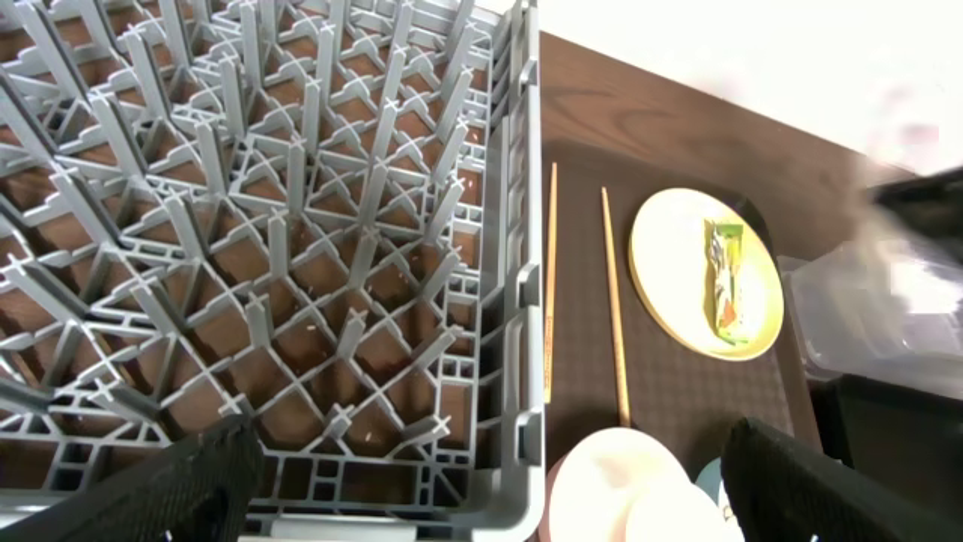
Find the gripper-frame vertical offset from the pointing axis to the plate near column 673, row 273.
Go 0.144 m down.
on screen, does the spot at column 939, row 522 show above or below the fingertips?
In the image, the spot at column 939, row 522 is below the fingertips.
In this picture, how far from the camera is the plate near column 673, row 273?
It's 0.489 m away.
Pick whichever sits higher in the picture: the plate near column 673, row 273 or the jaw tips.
In the picture, the plate near column 673, row 273 appears higher than the jaw tips.
